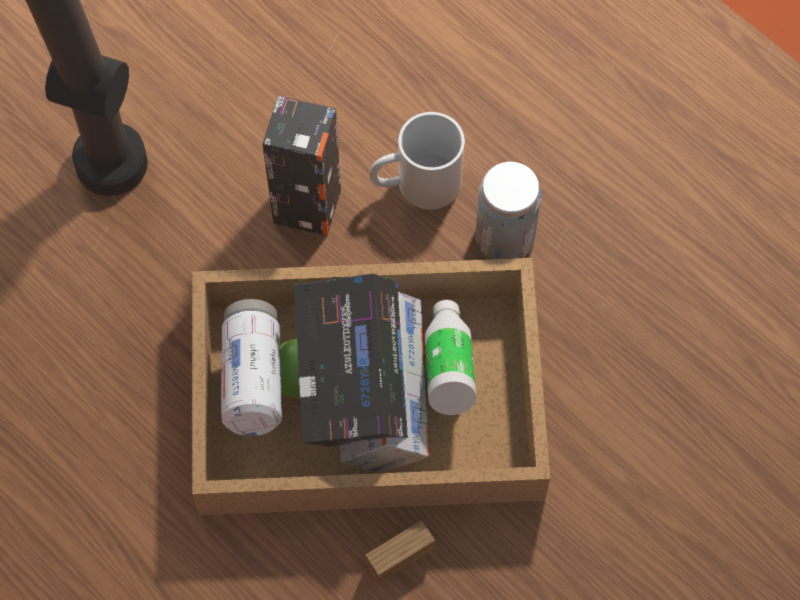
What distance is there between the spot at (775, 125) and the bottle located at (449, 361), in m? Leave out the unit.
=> 0.54
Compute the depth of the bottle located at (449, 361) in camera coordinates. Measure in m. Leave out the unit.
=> 2.01
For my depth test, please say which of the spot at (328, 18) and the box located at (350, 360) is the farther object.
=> spot at (328, 18)
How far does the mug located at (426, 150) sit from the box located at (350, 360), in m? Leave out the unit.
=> 0.35
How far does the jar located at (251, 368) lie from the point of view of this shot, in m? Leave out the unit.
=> 1.99
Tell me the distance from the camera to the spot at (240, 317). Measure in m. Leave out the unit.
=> 2.03
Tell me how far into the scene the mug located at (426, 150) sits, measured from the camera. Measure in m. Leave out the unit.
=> 2.22
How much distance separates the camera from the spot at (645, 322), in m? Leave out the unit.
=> 2.14
